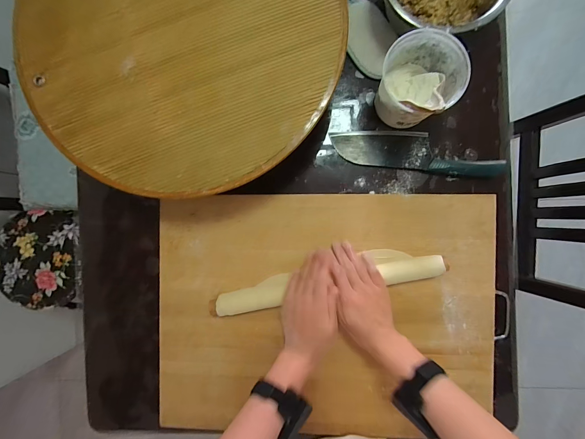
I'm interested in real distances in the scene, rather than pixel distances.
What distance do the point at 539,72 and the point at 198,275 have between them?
1735 millimetres

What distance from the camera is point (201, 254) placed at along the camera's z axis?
48.8 centimetres

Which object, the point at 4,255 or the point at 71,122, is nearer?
the point at 71,122

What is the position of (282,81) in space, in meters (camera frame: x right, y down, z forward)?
(-0.014, -0.187, 0.380)

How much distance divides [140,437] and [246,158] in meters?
1.75

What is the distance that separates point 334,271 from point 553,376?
1549 mm

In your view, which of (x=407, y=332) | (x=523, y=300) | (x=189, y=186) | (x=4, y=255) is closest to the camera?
(x=189, y=186)

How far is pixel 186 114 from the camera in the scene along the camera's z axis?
385 millimetres

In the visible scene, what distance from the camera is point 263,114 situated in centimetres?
38.0

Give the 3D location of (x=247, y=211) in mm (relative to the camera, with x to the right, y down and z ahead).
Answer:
(-78, -14, 482)

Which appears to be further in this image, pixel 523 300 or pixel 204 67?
pixel 523 300

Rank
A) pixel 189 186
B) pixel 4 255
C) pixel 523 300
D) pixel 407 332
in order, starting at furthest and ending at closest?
pixel 523 300
pixel 4 255
pixel 407 332
pixel 189 186

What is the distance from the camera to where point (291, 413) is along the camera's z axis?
373 mm

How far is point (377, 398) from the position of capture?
1.534ft

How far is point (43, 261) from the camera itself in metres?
0.83

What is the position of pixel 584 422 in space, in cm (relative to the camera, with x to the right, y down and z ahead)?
(131.0, 91.0, 125.9)

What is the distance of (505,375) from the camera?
493 mm

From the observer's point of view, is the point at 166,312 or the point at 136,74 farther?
the point at 166,312

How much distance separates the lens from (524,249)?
71.0cm

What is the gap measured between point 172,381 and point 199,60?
51.6cm

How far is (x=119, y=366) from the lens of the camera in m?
0.54

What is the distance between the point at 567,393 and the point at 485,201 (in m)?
1.44

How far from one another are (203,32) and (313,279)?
38.4 centimetres
